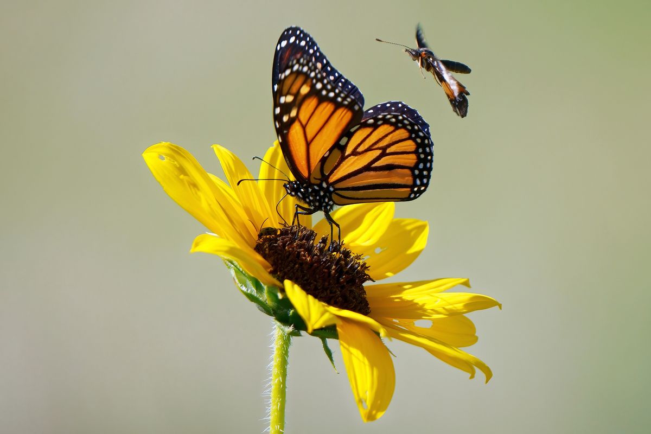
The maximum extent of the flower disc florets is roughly 3.8 cm.
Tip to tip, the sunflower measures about 11.9 cm.
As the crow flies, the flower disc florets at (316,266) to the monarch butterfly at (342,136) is 4.3 cm.
